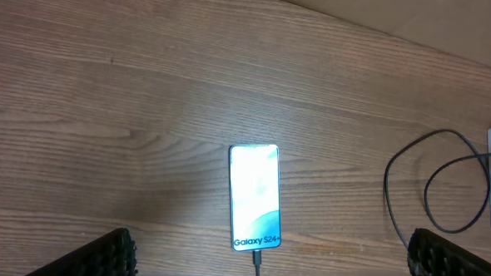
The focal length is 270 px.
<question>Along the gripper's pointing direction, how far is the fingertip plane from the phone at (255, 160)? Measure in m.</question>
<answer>0.291 m</answer>
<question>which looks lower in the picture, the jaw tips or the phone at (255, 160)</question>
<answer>the jaw tips</answer>
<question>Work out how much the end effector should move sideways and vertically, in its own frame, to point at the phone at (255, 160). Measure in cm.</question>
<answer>1.3 cm left / 12.4 cm down</answer>
